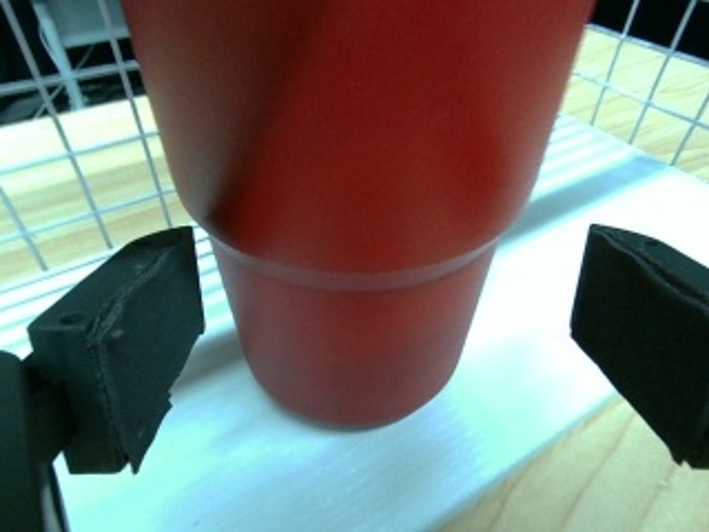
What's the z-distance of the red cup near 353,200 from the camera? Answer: 8 cm.
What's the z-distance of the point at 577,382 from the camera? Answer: 17 cm.
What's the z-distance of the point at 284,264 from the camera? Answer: 10 cm.
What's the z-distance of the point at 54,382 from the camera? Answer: 7 cm.
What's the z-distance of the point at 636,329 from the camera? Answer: 8 cm.
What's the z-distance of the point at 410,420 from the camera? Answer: 16 cm.
